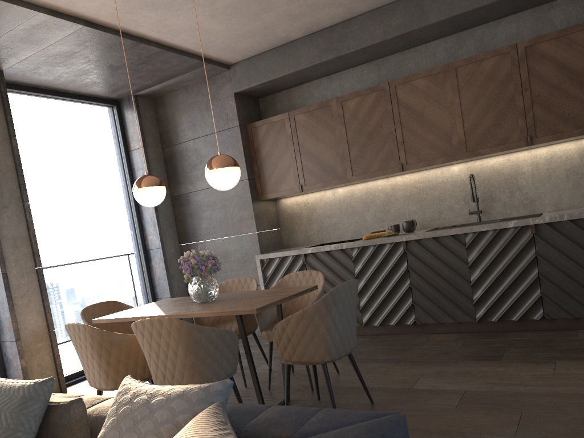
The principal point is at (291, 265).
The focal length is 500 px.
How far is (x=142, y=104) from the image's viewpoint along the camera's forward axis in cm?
600

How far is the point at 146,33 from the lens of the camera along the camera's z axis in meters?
4.37

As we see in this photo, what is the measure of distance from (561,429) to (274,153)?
3994 mm

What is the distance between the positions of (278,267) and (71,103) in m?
2.87

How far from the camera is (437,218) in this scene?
5.11 meters

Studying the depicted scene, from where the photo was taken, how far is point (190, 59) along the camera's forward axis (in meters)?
5.02

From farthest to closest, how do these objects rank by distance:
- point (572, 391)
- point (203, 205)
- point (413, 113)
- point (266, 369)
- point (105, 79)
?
point (203, 205), point (105, 79), point (413, 113), point (266, 369), point (572, 391)

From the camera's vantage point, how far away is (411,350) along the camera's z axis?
429 cm

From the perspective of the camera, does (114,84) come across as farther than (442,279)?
Yes

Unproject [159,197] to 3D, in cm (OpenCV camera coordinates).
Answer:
(-97, -50, 369)

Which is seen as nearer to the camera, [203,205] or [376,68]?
[376,68]

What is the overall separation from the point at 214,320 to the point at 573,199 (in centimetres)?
336

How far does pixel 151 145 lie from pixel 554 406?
5.05 m

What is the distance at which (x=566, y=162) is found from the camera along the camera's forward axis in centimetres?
447

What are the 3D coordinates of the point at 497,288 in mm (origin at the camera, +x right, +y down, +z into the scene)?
(1789, 201, 4383)

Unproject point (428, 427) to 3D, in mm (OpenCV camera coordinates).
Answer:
(744, 888, 2756)

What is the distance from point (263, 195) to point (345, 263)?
132 centimetres

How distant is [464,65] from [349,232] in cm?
203

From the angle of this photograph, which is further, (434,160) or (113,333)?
(434,160)

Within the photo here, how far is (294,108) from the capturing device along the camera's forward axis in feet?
18.8

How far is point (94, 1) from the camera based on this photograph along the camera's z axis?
3.70 metres

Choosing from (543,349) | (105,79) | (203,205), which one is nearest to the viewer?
(543,349)

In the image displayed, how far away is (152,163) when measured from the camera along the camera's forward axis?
6034 millimetres
